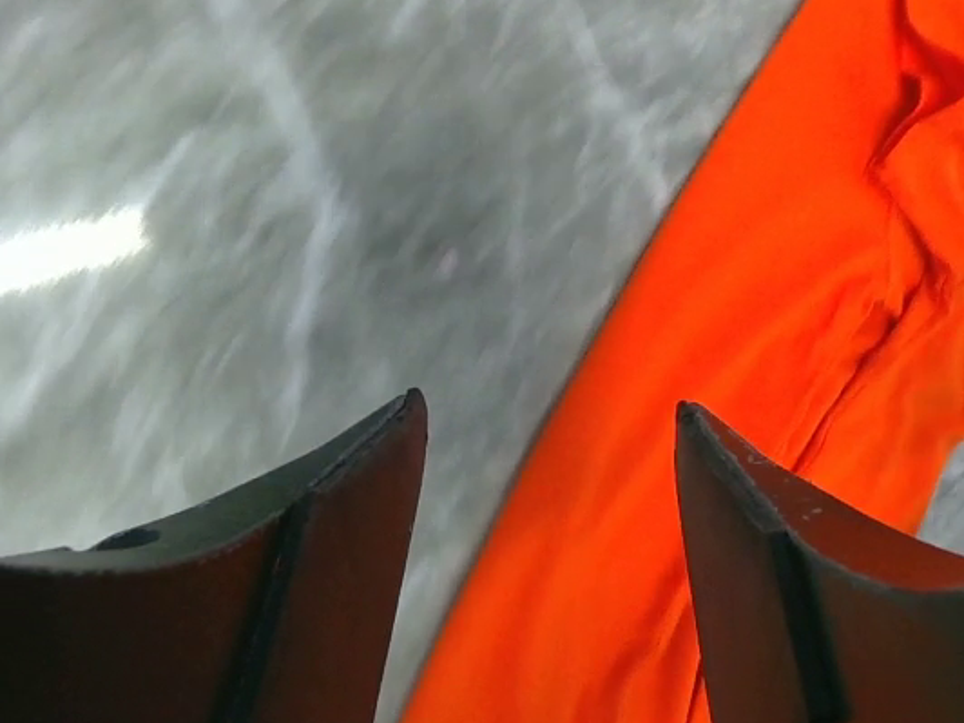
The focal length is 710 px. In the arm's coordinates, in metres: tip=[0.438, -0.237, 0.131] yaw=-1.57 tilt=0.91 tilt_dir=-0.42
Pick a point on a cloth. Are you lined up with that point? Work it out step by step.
Cloth: at (836, 281)
Spot straight below the gripper: (412, 358)
Error right in the picture: about 0.190 m
Error up in the picture: about 0.028 m
Picture right, in the arm's axes = (cos(yaw), sin(yaw)) = (cos(-1.57), sin(-1.57)) = (0.001, -1.000)
Picture up, in the arm's axes = (-sin(yaw), cos(yaw)) = (1.000, 0.001)
Move = error right * picture right + error up * picture up = 0.190 * (0.001, -1.000) + 0.028 * (1.000, 0.001) = (0.028, -0.190) m
New position = tip + move = (0.438, -0.237) + (0.028, -0.190) = (0.466, -0.427) m
Length of the move = sqrt(0.028^2 + (-0.190)^2) = 0.192 m
Lined up (within 0.02 m)? 0.192 >= 0.02, so no
